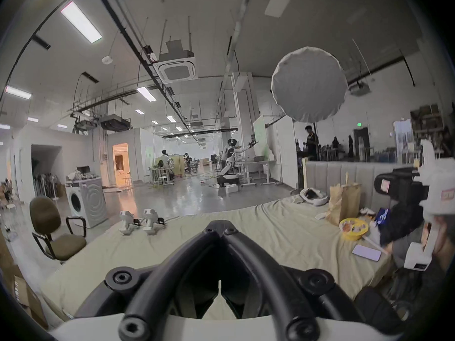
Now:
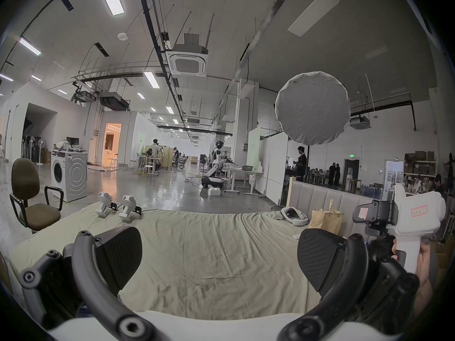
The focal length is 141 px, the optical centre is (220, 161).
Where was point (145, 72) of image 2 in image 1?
[138, 89]
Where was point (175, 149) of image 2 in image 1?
[186, 155]
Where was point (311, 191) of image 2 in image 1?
[325, 168]
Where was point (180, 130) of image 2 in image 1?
[186, 136]
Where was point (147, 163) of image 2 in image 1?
[160, 175]
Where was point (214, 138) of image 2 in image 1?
[220, 136]
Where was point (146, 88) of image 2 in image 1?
[143, 103]
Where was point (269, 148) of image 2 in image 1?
[276, 134]
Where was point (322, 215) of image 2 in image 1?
[340, 190]
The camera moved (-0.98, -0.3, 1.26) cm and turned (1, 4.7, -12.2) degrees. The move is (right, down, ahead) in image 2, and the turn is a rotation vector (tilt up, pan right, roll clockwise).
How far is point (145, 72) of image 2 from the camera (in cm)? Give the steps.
Match in image 1: (138, 89)
Lens distortion: too large to triangulate
Depth by eye ~ 349.2 cm
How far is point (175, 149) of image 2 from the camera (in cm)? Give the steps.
Match in image 1: (186, 155)
Lens distortion: small
Without the rotation = (186, 155) rotated by (-1, -4.7, 12.2) degrees = (175, 149)
Disparity in x = 175 - 175 = 0 px, too small to triangulate
Depth by eye ~ 729.6 cm
